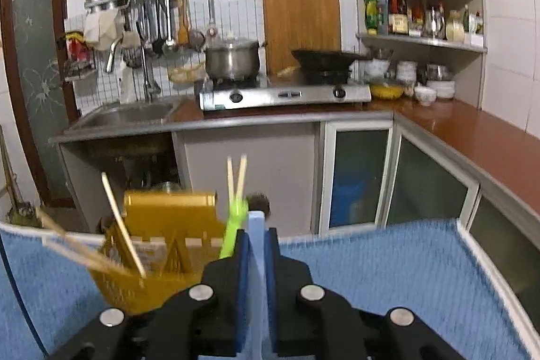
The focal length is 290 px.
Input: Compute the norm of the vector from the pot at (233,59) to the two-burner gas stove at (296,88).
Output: 29.6 centimeters.
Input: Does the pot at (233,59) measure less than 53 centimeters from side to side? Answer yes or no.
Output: Yes.
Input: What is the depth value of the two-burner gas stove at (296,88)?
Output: 112.9 centimeters.
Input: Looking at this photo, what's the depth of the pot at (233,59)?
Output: 117.7 centimeters.
